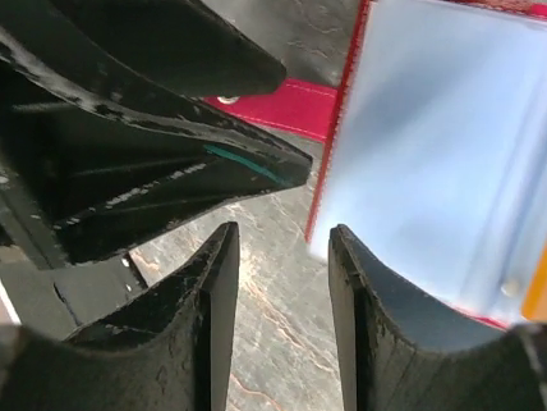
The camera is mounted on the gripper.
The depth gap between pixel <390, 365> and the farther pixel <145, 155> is 7.4 cm.
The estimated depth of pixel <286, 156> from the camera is 15.4 cm.
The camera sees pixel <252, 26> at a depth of 21.2 cm.
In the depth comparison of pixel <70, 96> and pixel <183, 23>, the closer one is pixel <70, 96>.
